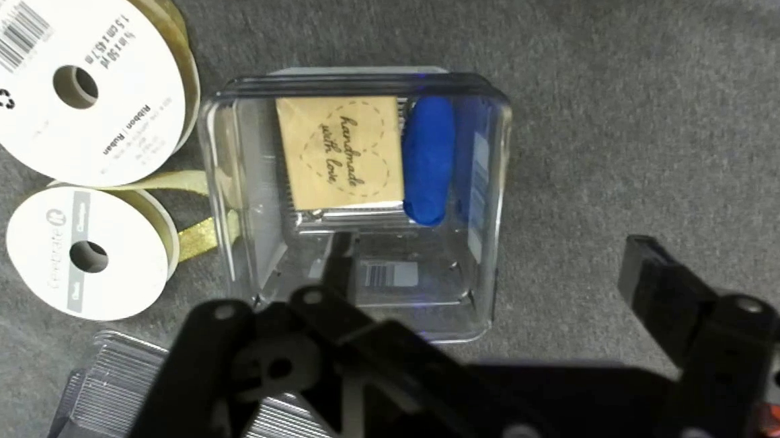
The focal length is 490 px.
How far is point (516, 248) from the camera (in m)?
0.295
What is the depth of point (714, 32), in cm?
24.8
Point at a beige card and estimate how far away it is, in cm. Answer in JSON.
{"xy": [339, 129], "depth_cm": 20.8}
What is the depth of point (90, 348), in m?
0.312
